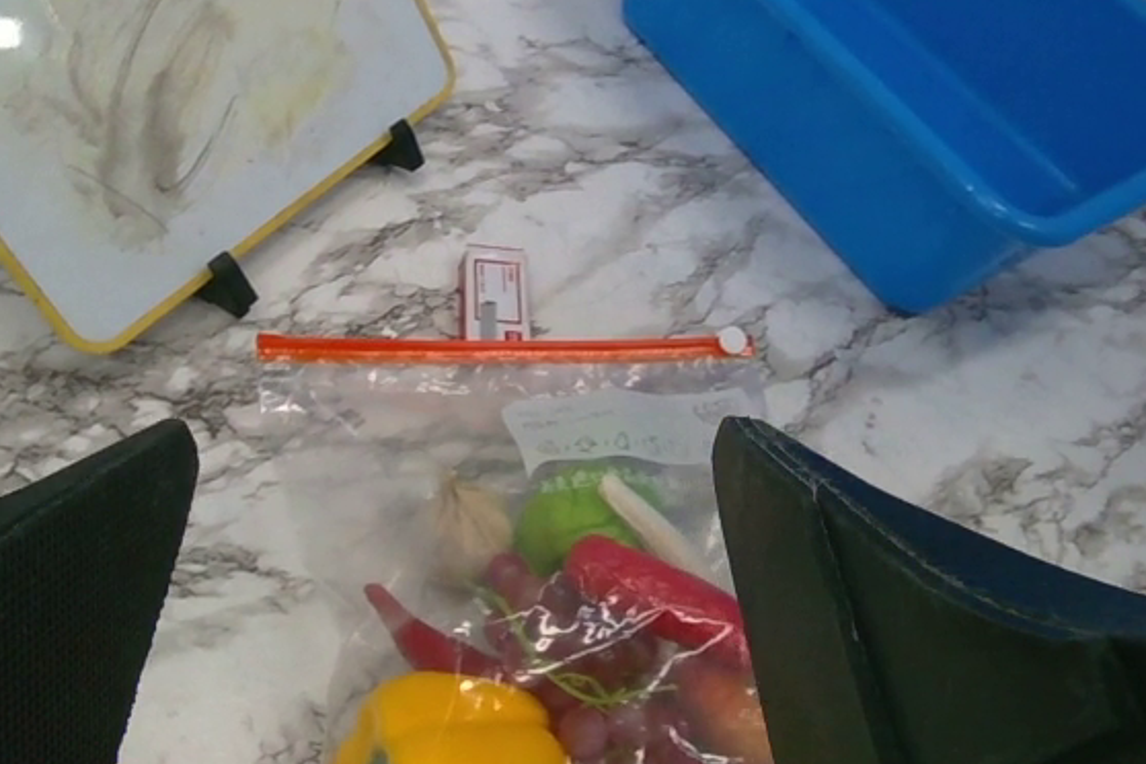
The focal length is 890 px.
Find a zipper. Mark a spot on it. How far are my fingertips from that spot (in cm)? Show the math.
Where the fingertips would meet: pixel (453, 436), depth ≈ 14.9 cm
Zipper: pixel (280, 346), depth ≈ 44.3 cm
Ahead = object depth - fingertip depth = 44.3 - 14.9 = 29.4 cm
Right of the fingertips ≈ -10.0 cm
Down from the fingertips ≈ -0.8 cm
Distance = √(ahead² + right² + down²) = √(29.4² + (-10.0)² + (-0.8)²) = 31.1 cm
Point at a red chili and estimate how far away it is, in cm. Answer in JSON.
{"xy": [625, 580], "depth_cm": 35.1}
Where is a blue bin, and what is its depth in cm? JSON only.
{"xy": [964, 97], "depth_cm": 73.2}
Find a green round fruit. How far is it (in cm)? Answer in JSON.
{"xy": [563, 514], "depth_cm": 38.4}
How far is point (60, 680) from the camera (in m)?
0.10
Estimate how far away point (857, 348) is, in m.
0.56
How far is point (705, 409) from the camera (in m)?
0.45
